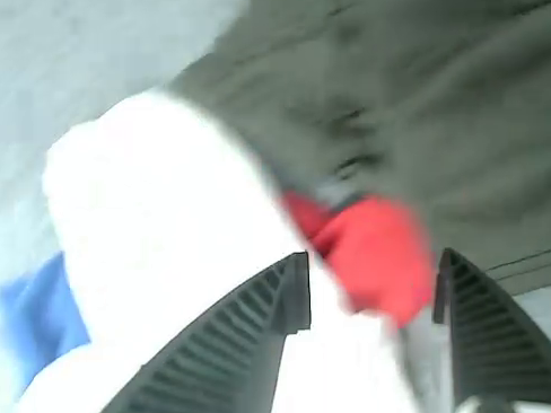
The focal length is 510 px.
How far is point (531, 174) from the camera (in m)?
0.264
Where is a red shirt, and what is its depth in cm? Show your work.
Position in the image: (370, 247)
Edge pixels: (329, 270), (410, 214)
Size in pixels = √((410 − 329)² + (270 − 214)²) = 98 px
Physical size ≈ 5.0 cm
Depth = focal length × physical size ÷ size in pixels = 510 × 5.0 ÷ 98 = 26.0 cm
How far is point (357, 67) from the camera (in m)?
0.286
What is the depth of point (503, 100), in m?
0.266
